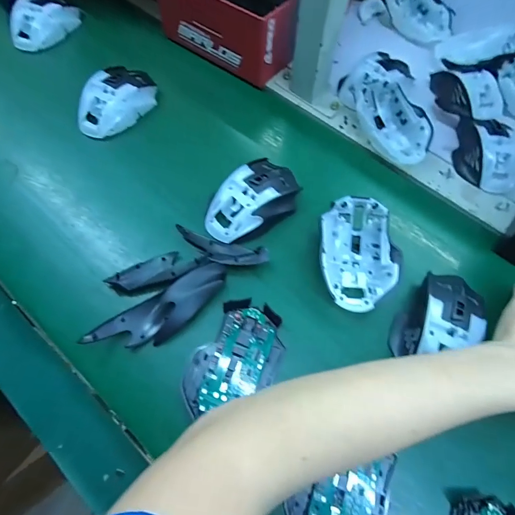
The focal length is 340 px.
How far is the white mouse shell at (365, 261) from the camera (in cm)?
34.2
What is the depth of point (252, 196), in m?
0.350
